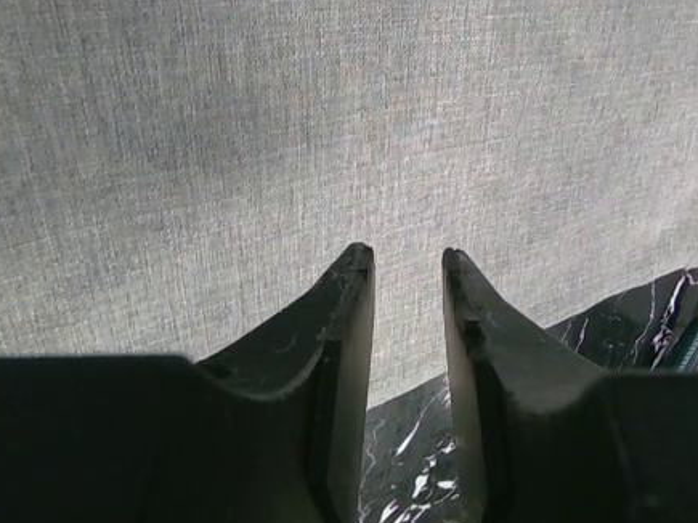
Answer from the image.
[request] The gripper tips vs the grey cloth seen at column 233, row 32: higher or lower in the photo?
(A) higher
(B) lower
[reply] B
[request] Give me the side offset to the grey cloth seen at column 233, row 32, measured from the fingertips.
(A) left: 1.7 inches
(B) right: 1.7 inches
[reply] A
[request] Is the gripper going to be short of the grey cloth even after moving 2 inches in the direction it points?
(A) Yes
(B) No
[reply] B
